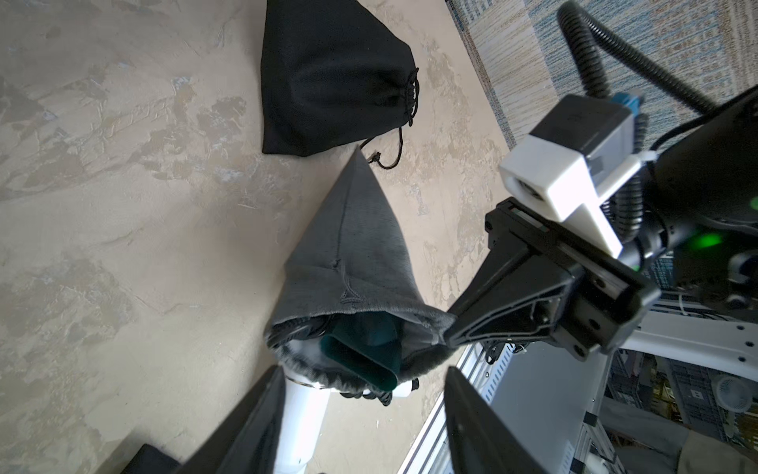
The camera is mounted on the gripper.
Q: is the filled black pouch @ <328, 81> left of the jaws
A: Yes.
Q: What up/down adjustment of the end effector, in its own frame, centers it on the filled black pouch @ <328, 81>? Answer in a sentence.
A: The gripper's vertical error to the filled black pouch @ <328, 81>, expressed in its own frame, is 9.2 centimeters up.
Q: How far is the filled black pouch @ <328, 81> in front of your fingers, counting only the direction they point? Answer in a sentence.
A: The forward distance from the fingertips along the gripper's pointing direction to the filled black pouch @ <328, 81> is 27.2 centimeters.
